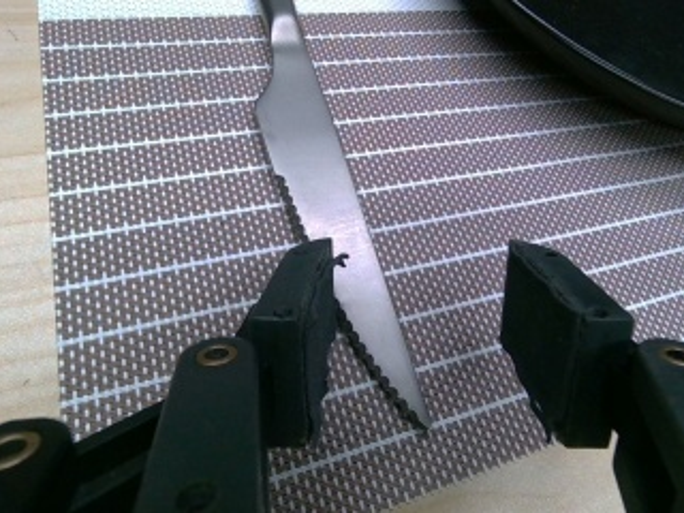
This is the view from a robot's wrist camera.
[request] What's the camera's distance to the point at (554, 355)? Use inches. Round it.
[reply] Close to 3 inches.
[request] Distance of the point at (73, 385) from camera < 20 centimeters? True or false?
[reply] true
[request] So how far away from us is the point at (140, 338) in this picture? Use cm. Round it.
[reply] About 10 centimeters.
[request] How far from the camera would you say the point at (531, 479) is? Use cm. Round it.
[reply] Depth: 10 centimeters.
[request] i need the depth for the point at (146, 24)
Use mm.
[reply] Depth: 148 millimeters.
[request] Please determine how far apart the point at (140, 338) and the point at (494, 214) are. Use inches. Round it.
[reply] ~4 inches
